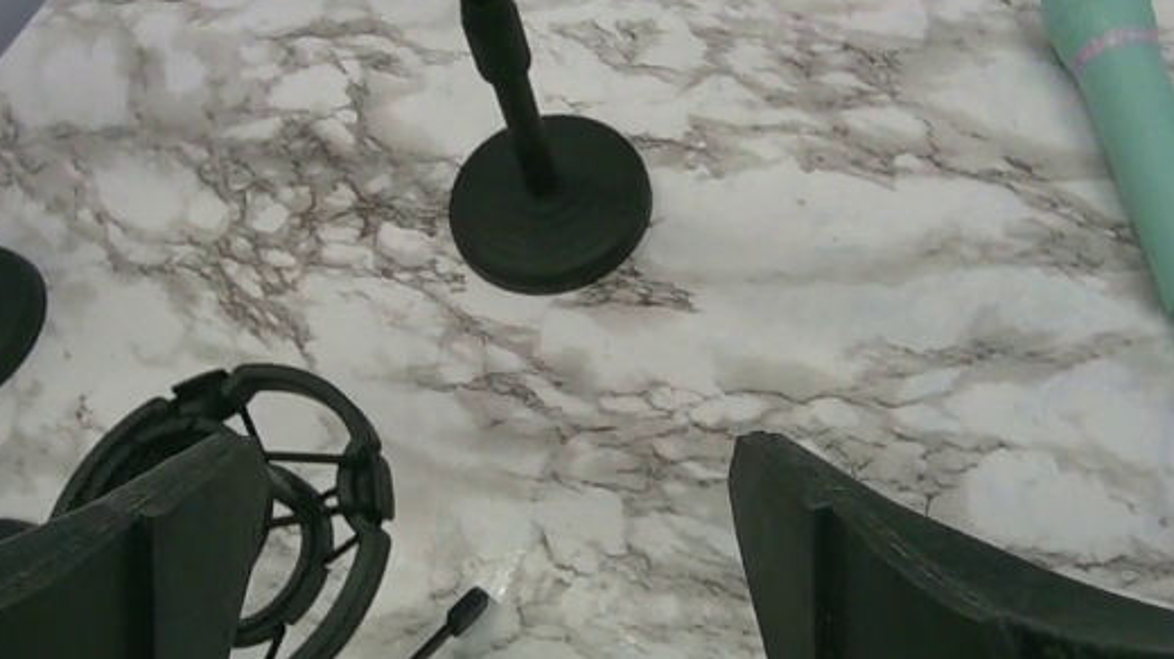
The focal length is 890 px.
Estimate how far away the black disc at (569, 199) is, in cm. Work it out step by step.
Actual size ≈ 10.8 cm
Opposite edges: (454, 240), (646, 172)
Apparent size = √((646 - 454)² + (240 - 172)²) = 204 px
Depth = focal length × actual size / apparent size = 890 × 10.8 / 204 = 47.1 cm
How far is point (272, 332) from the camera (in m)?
0.487
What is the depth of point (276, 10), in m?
0.608
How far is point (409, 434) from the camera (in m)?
0.442
